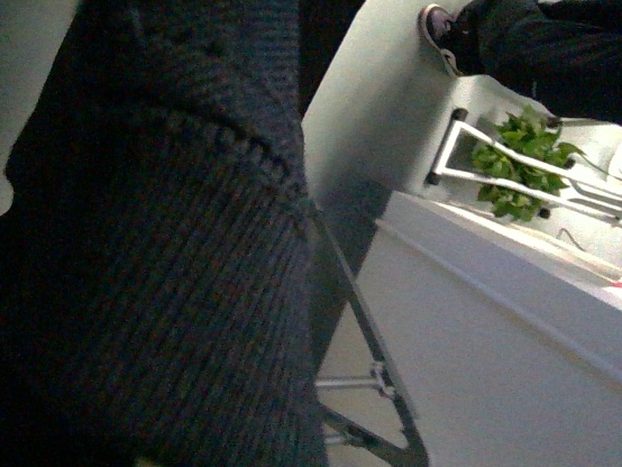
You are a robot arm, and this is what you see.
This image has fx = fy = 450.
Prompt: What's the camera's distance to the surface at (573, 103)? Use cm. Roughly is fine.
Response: 95

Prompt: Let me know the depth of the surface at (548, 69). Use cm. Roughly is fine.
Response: 97

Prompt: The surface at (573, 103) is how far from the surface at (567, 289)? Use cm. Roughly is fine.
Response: 40

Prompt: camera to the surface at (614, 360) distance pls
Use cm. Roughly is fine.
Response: 85

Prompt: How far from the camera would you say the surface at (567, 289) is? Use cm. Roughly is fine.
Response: 95

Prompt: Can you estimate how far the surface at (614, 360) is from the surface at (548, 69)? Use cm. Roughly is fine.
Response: 62

